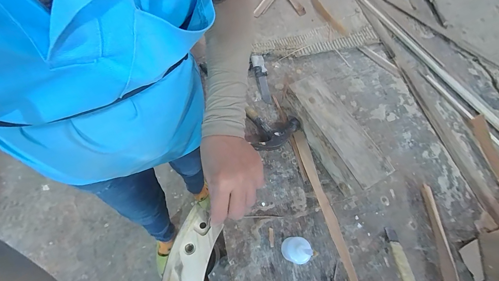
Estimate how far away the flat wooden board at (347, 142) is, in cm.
39.2
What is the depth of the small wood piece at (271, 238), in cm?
35.0
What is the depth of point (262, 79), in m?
0.45
